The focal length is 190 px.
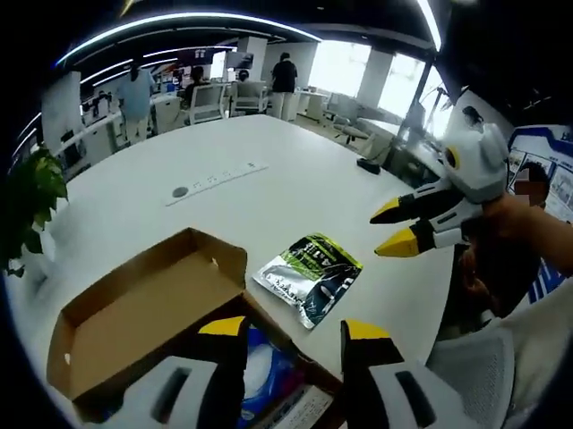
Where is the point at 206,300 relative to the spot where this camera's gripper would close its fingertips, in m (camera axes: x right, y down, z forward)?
(-0.083, 0.015, 0.035)

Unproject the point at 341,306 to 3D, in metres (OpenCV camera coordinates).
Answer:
(0.070, 0.111, 0.266)

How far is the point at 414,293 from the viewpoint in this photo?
0.978ft

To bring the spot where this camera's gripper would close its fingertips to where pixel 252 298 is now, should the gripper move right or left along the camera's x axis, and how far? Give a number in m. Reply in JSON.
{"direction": "left", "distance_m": 0.037}

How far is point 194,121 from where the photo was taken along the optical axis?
5.667 feet

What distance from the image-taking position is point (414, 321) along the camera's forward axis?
0.257 metres

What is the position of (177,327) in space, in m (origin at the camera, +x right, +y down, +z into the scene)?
(-0.104, 0.084, 0.128)

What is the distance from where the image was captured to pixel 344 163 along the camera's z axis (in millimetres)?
631

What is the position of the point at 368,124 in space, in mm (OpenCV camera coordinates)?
(813, -1208, 1733)

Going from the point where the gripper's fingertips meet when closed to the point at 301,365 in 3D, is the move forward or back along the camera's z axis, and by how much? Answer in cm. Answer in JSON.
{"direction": "forward", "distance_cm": 2.2}

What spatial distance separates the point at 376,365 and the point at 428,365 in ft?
0.967

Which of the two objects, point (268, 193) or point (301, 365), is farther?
point (268, 193)

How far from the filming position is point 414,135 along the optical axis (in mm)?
693

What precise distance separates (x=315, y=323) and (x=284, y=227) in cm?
18.6

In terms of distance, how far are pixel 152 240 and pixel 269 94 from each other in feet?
10.469

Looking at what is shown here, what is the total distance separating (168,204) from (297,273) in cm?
31.3

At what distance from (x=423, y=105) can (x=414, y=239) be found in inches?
37.57

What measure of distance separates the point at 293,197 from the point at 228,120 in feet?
2.402

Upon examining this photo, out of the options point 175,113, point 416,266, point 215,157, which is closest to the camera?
point 416,266

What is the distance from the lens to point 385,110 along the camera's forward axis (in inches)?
122.50

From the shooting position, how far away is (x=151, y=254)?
214 millimetres

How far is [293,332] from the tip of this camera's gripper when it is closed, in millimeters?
131

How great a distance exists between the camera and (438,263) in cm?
36.9

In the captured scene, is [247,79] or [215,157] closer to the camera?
[215,157]

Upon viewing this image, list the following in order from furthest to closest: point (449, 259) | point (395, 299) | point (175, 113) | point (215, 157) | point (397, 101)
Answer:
point (397, 101) → point (175, 113) → point (215, 157) → point (449, 259) → point (395, 299)

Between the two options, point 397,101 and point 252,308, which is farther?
point 397,101

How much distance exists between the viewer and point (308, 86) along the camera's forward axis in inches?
143.84
